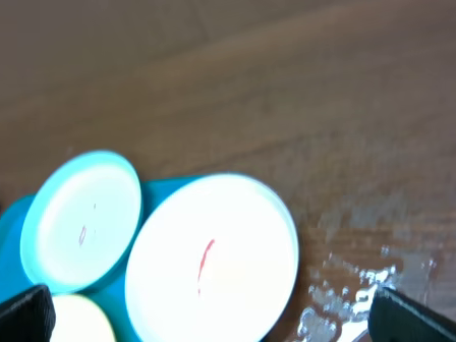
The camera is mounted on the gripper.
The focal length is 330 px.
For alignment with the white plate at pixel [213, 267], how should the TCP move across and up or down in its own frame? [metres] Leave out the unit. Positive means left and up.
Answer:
-0.002, -0.143
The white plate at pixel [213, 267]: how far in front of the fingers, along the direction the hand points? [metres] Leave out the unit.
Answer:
0.193
